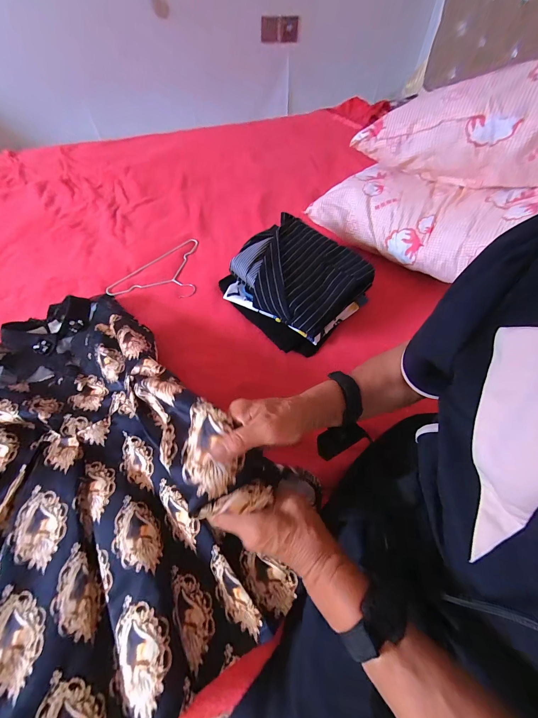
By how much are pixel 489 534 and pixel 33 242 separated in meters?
1.18

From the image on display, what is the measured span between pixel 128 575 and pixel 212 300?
1.833ft

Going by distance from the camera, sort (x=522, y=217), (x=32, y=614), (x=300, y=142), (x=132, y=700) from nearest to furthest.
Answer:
(x=132, y=700) → (x=32, y=614) → (x=522, y=217) → (x=300, y=142)

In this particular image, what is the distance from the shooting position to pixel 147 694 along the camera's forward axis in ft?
0.98

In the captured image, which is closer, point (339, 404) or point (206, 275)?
point (339, 404)

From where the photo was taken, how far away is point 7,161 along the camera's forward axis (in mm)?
1074

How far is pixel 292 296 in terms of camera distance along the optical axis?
56.0 centimetres

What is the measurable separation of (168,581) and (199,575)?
0.147ft

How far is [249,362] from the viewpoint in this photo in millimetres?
610

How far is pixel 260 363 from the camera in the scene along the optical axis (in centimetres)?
60.8

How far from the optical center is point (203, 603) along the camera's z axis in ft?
1.28

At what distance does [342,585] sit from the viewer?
0.26 metres

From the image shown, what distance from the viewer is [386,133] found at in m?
0.62

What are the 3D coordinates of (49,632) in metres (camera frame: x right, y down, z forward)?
(-0.285, 0.355, 0.357)

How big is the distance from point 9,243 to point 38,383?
1.815 ft

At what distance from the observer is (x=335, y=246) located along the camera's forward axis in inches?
24.17

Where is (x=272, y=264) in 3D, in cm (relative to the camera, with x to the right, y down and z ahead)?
(0.7, -20.0, 58.3)

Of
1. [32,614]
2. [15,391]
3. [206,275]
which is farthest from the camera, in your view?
[206,275]

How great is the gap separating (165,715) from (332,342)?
581mm

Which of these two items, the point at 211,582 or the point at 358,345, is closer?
the point at 211,582

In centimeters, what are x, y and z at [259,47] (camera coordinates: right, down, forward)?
(-4.1, -131.1, 115.5)

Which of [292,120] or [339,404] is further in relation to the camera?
[292,120]

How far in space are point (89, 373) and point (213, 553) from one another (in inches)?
17.35
